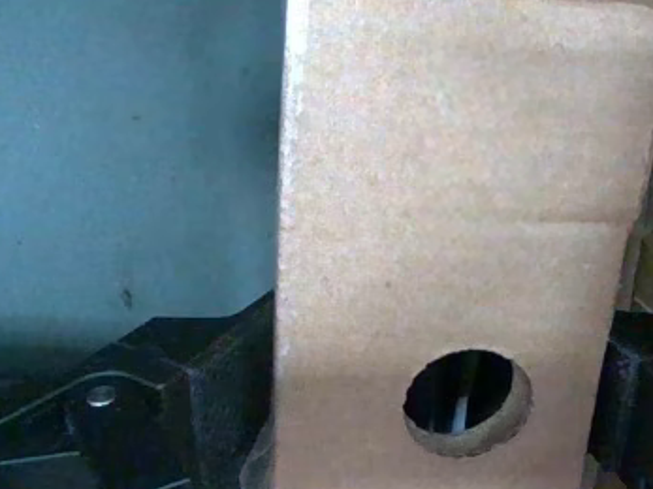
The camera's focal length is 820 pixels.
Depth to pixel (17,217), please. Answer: 0.267m
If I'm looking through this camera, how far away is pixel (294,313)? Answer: 0.124m
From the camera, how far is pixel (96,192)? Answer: 0.267m
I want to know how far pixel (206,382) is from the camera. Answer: 0.121m
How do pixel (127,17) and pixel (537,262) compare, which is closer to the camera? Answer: Pixel (537,262)
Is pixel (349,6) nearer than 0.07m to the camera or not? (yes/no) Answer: No
